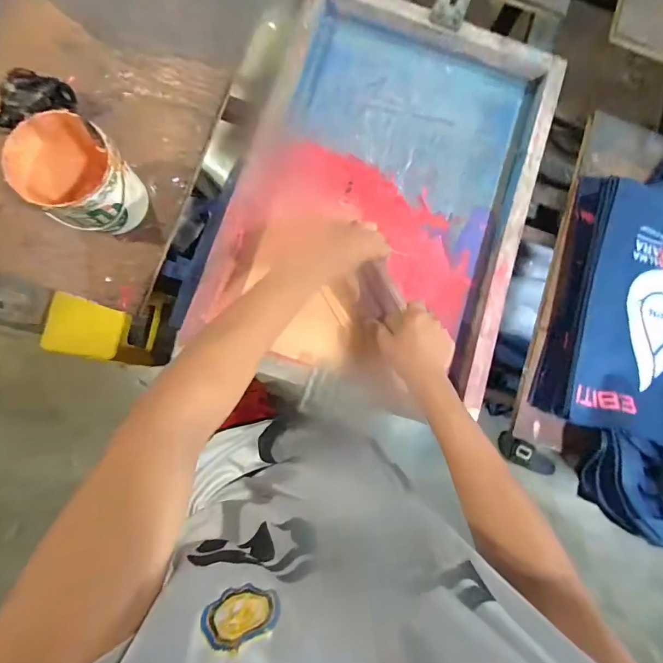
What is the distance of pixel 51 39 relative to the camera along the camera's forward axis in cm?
60.7

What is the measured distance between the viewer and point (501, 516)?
1.217 feet

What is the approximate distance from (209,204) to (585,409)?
0.675m

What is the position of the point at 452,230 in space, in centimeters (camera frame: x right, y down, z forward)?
(20.6, -17.2, 59.9)

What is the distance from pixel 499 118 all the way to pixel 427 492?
0.642m

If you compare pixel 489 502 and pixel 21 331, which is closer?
pixel 489 502

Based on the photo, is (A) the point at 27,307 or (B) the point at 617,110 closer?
(A) the point at 27,307

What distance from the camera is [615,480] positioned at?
0.505 metres

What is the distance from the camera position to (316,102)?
1.976 ft

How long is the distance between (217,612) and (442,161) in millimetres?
656

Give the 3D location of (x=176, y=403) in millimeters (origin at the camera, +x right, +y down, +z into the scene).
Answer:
(-126, 58, 304)

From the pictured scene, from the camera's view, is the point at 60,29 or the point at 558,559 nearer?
the point at 558,559

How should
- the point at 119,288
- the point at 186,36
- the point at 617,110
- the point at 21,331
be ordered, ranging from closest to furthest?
1. the point at 119,288
2. the point at 186,36
3. the point at 617,110
4. the point at 21,331

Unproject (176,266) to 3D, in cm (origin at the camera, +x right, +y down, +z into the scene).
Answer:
(-25.2, -10.9, 59.7)

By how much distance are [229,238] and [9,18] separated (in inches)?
20.69

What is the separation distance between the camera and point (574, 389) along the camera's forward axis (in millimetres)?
539

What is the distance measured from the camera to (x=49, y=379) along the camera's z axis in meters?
1.358

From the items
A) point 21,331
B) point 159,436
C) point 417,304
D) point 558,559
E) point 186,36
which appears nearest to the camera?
point 159,436

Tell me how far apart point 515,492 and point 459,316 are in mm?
287

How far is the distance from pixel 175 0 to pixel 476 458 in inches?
35.23

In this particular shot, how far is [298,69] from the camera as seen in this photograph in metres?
0.579

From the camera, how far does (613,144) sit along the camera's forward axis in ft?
2.082

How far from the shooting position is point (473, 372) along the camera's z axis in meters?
0.542
